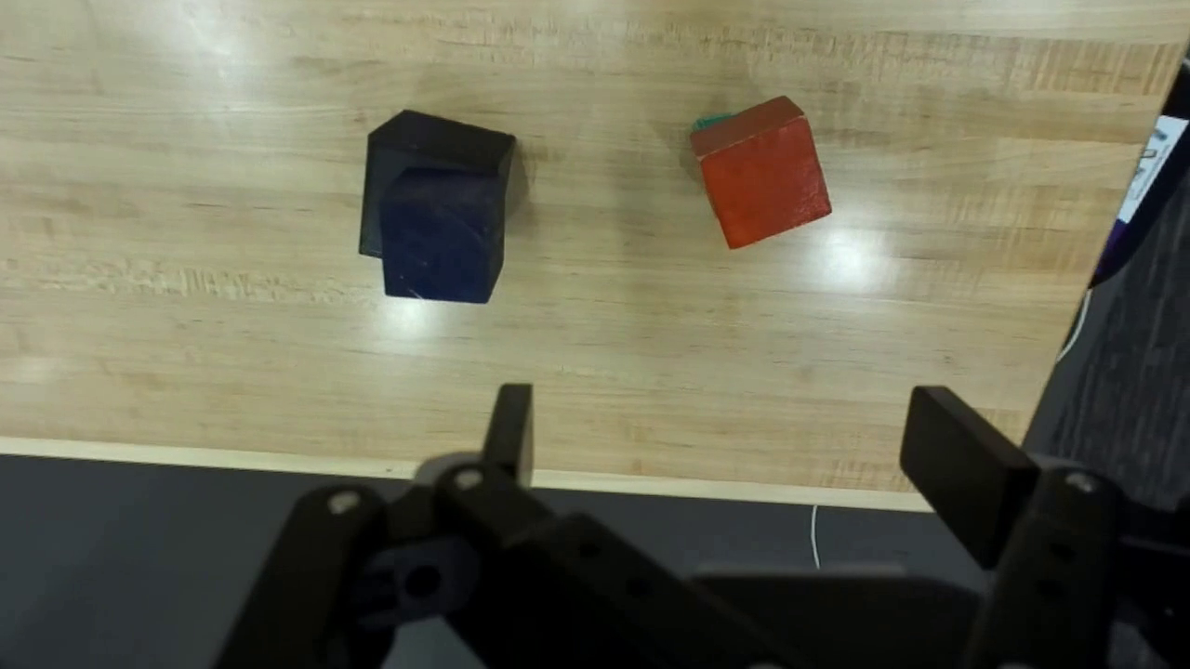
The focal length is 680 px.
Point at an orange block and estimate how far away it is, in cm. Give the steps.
Location: (767, 182)
Opposite edges: (706, 192), (815, 151)
Apparent size = sqrt((815 - 706)^2 + (192 - 151)^2) = 116 px
True size ≈ 5.1 cm
Distance = focal length * true size / apparent size = 680 * 5.1 / 116 = 29.9 cm
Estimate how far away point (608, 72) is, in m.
0.38
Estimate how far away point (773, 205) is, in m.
0.32
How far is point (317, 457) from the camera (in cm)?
51.4
